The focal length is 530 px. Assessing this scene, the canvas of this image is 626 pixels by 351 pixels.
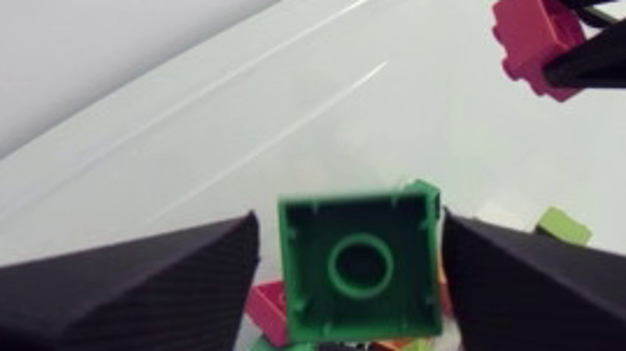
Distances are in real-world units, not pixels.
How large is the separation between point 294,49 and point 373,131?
0.09 metres

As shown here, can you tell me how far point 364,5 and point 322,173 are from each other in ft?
0.30

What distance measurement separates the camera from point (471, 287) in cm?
8.7

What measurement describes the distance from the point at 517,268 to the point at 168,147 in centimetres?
16.0

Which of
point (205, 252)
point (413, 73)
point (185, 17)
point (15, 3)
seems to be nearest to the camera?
point (205, 252)

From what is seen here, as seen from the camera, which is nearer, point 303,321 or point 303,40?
point 303,321

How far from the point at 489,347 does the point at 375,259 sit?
0.100ft

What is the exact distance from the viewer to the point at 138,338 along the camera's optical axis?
58 millimetres

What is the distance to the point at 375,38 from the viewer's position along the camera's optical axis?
25.5cm

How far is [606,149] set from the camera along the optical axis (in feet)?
0.82

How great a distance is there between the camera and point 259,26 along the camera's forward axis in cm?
52.8

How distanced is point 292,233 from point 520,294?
0.05 m

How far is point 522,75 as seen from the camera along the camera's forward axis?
0.522 ft

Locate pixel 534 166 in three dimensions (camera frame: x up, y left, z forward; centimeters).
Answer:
(0.3, -13.1, 29.5)

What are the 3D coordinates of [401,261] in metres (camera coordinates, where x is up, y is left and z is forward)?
(-0.017, -0.017, 0.101)

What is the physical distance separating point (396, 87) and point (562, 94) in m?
0.13

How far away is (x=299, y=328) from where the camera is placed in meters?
0.11

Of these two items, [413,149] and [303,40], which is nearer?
[303,40]

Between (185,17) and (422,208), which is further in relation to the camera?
(185,17)

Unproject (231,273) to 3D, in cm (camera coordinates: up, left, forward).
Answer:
(-1.7, 1.4, 9.0)

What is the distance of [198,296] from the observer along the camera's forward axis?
0.08 metres

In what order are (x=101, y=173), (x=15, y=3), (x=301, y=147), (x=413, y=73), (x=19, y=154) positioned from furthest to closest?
(x=19, y=154) > (x=15, y=3) > (x=413, y=73) > (x=301, y=147) > (x=101, y=173)

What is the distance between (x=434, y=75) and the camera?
1.002ft
